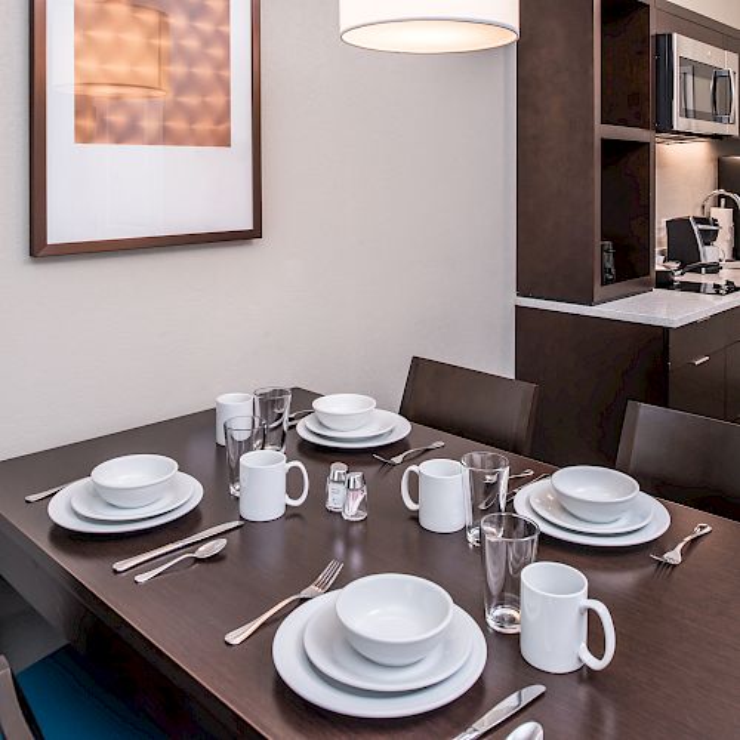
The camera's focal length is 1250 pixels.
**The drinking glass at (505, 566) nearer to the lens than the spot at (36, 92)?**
Yes.

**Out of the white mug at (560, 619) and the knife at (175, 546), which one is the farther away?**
The knife, it's more distant.

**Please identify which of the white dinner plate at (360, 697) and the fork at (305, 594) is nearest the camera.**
The white dinner plate is in front.

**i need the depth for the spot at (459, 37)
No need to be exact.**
Approximately 197 cm.

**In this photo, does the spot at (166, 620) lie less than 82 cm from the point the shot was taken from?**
No.

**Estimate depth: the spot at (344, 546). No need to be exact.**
That's 173 cm.

